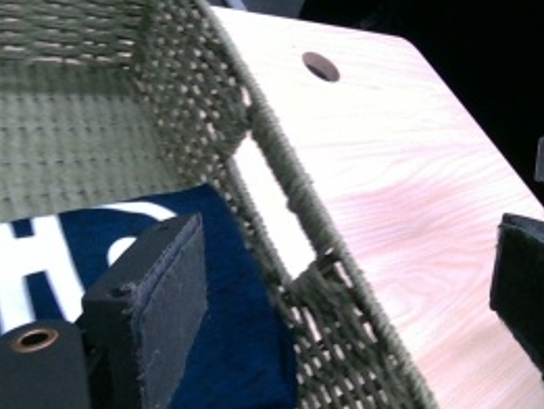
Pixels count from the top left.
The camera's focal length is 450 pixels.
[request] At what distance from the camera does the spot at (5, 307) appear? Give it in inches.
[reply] 7.3
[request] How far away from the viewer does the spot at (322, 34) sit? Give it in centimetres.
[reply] 57.8
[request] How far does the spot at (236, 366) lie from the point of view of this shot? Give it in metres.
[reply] 0.203
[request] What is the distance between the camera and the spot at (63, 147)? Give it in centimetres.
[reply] 30.4
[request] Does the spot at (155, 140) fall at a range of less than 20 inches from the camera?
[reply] yep
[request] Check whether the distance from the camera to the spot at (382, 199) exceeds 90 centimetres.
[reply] nope
